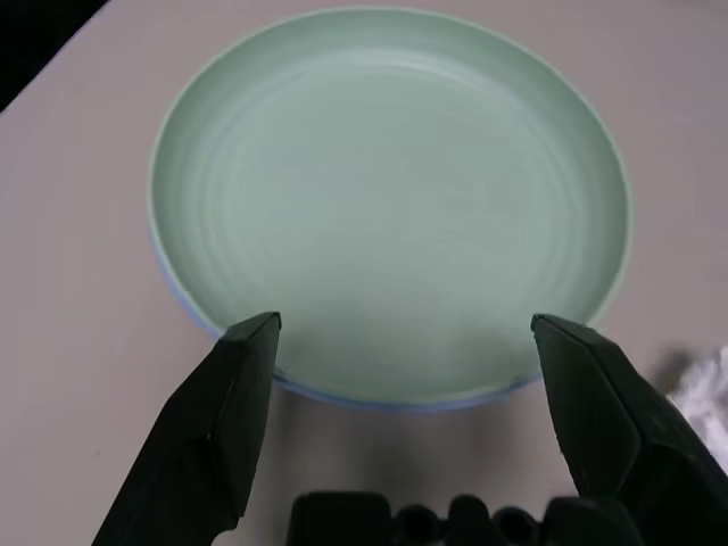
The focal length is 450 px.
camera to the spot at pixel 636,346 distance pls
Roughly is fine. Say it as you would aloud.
Nineteen centimetres.
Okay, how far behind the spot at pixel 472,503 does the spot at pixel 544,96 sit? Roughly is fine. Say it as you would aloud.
Fifteen centimetres.
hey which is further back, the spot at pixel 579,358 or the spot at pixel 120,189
The spot at pixel 120,189.
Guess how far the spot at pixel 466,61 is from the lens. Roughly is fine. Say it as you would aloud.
Twenty-three centimetres.
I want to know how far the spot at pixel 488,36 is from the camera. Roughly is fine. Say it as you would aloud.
Twenty-two centimetres.
